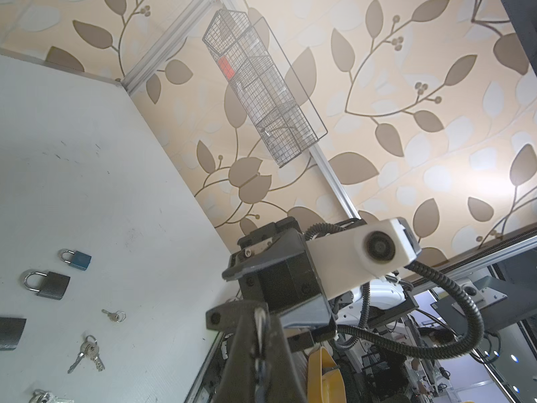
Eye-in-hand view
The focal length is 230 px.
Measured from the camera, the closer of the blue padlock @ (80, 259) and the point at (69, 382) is the point at (69, 382).
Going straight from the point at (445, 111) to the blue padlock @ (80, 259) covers 0.89 m.
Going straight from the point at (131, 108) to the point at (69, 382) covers 0.65 m.
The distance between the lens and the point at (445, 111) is 0.62 m.
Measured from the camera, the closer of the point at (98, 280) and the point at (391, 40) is the point at (98, 280).
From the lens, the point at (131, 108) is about 0.68 m away.
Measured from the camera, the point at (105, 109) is 0.59 m away.
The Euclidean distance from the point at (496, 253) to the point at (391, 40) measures 0.62 m.
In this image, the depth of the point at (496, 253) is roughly 0.65 m.
